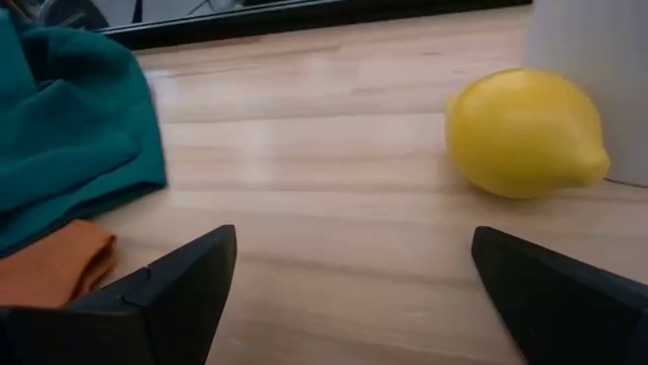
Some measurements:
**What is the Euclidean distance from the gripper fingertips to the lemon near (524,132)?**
Around 6.1 cm

